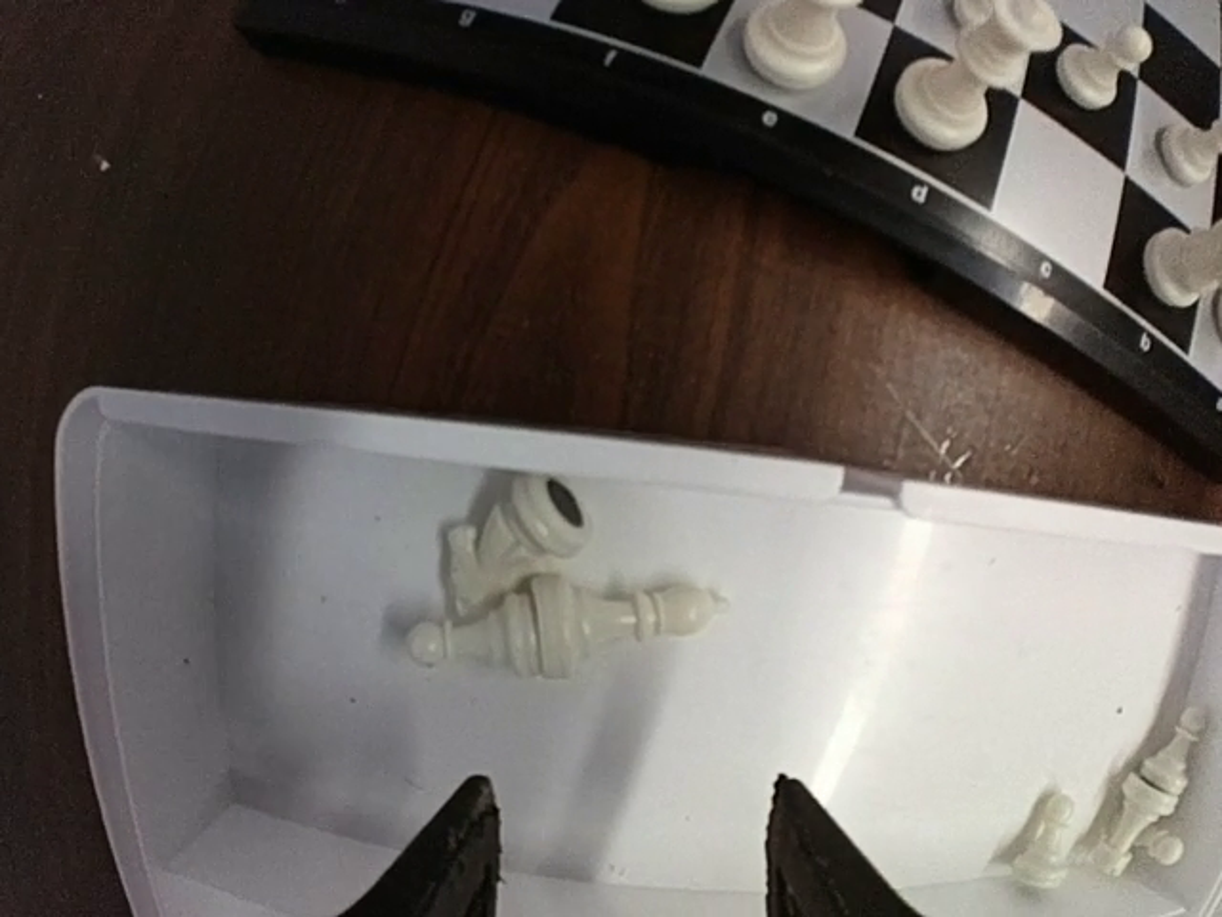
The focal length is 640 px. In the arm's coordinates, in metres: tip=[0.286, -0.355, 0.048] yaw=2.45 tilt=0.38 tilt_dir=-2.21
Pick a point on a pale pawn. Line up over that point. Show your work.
Pale pawn: at (940, 94)
Spot straight below the gripper: (638, 724)
Offset right in the picture ~ 0.056 m
Offset up in the picture ~ 0.124 m
Picture right, in the arm's axes = (cos(yaw), sin(yaw)) = (cos(2.45), sin(2.45)) = (-0.770, 0.638)
Picture up, in the arm's axes = (-sin(yaw), cos(yaw)) = (-0.638, -0.770)
Move = offset right * picture right + offset up * picture up = 0.056 * (-0.770, 0.638) + 0.124 * (-0.638, -0.770) = (-0.122, -0.060) m
Goal = tip + move = (0.286, -0.355) + (-0.122, -0.060) = (0.164, -0.415) m
Distance to move = sqrt((-0.122)**2 + (-0.060)**2) = 0.136 m
Already lined up (within 0.02 m)? 0.136 >= 0.02, so no
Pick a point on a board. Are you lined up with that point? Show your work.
Board: at (1045, 211)
Spot straight below the gripper: (638, 724)
Offset right in the picture ~ 0.084 m
Offset up in the picture ~ 0.107 m
Picture right, in the arm's axes = (cos(yaw), sin(yaw)) = (cos(2.45), sin(2.45)) = (-0.770, 0.638)
Picture up, in the arm's axes = (-sin(yaw), cos(yaw)) = (-0.638, -0.770)
Move = offset right * picture right + offset up * picture up = 0.084 * (-0.770, 0.638) + 0.107 * (-0.638, -0.770) = (-0.133, -0.029) m
Goal = tip + move = (0.286, -0.355) + (-0.133, -0.029) = (0.153, -0.384) m
Distance to move = sqrt((-0.133)**2 + (-0.029)**2) = 0.136 m
Lined up (within 0.02 m)? 0.136 >= 0.02, so no
